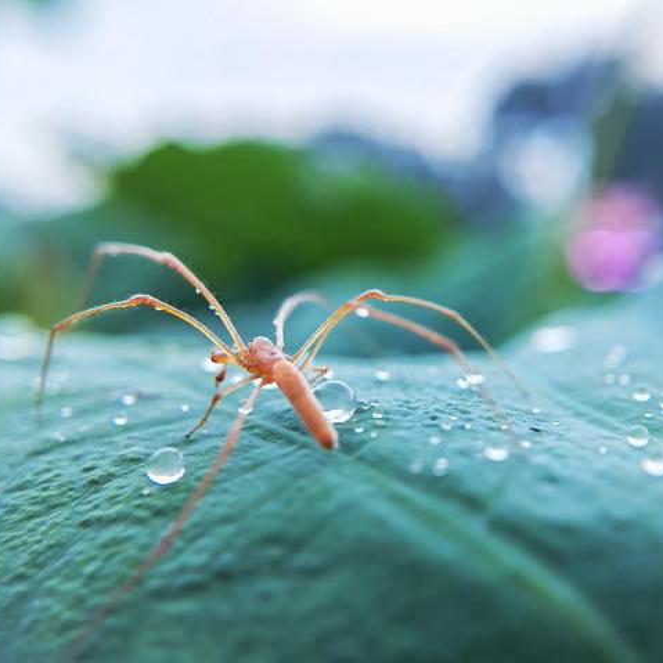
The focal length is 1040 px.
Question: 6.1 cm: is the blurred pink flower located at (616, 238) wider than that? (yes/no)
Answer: Yes

